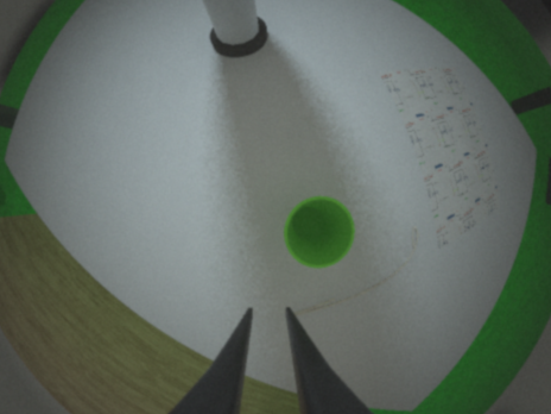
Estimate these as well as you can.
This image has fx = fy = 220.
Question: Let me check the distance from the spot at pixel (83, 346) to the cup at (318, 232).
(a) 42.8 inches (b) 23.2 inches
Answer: b

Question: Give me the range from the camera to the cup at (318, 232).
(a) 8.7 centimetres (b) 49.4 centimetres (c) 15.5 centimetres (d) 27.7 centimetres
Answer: d

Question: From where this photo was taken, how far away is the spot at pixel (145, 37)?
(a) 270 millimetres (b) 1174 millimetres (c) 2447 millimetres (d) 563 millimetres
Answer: a

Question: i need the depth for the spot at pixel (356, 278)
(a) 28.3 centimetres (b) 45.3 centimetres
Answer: a

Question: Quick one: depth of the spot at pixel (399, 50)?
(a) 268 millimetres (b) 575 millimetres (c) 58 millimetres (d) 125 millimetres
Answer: a

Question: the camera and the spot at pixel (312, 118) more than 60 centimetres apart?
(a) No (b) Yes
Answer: a

